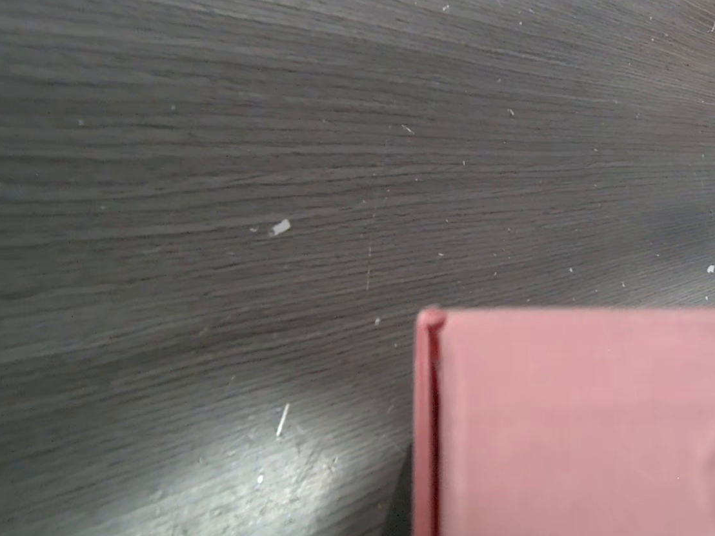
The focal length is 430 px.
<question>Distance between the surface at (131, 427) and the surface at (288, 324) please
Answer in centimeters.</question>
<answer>Estimated: 4.6 centimeters.</answer>
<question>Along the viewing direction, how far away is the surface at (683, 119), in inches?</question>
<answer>Its depth is about 10.5 inches.</answer>
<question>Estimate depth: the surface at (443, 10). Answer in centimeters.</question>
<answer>The surface at (443, 10) sits about 17.5 centimeters away.</answer>
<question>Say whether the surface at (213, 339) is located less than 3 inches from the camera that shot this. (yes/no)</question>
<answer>No.</answer>
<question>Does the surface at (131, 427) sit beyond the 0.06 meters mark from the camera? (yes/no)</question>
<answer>Yes.</answer>
